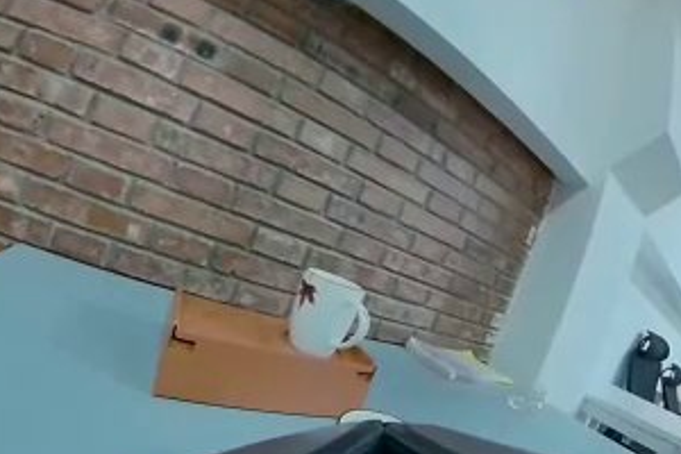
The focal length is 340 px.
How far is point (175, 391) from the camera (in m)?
0.296
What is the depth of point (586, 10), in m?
0.806
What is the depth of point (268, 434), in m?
0.310
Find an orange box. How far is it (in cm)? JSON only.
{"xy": [262, 362], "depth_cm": 33.1}
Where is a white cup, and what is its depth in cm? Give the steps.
Position in the image: (328, 314)
Opposite edges: (291, 304), (368, 330)
Size in the image = √((368 - 291)² + (330 - 304)²) = 81 px
Actual size ≈ 9.3 cm
Distance = focal length × actual size / size in the image = 340 × 9.3 / 81 = 39.0 cm
